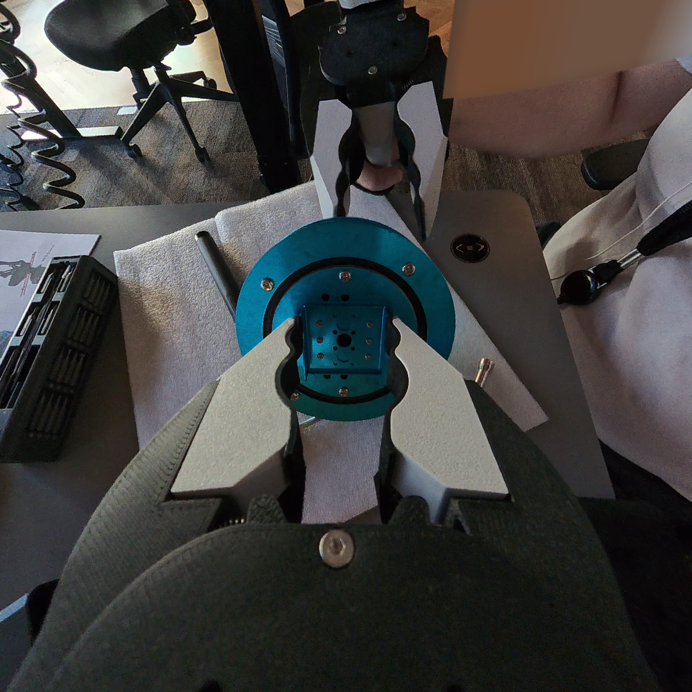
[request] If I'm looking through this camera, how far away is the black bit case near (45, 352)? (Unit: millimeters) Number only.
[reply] 219
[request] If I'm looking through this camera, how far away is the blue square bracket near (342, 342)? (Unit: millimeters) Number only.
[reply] 153
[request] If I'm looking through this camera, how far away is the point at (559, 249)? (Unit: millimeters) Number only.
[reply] 302
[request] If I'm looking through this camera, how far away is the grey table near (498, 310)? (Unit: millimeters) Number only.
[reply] 246
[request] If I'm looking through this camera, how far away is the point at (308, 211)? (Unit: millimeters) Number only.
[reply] 303
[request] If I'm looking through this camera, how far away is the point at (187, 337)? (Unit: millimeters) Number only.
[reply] 255
